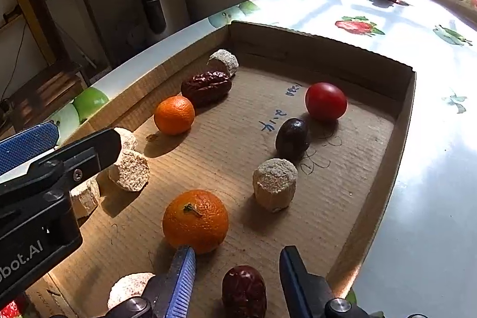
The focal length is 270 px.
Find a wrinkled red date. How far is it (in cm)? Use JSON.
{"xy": [244, 295], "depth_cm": 11.6}
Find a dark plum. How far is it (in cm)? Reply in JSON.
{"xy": [293, 139], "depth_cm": 16.9}
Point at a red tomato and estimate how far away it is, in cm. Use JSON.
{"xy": [325, 102], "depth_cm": 18.3}
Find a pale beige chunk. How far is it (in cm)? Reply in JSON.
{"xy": [275, 184], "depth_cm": 14.6}
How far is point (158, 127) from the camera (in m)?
0.20
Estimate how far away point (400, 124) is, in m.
0.17
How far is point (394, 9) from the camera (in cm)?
36.3
